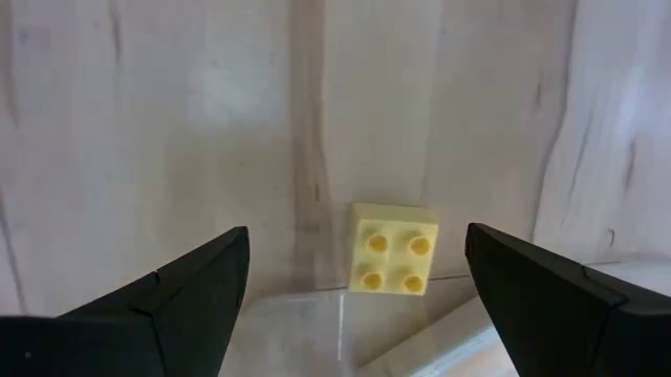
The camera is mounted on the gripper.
The small yellow brick — depth?
1. 245 millimeters
2. 144 millimeters

2.

How broad is the small yellow brick?
1. 53 millimeters
2. 35 millimeters

2.

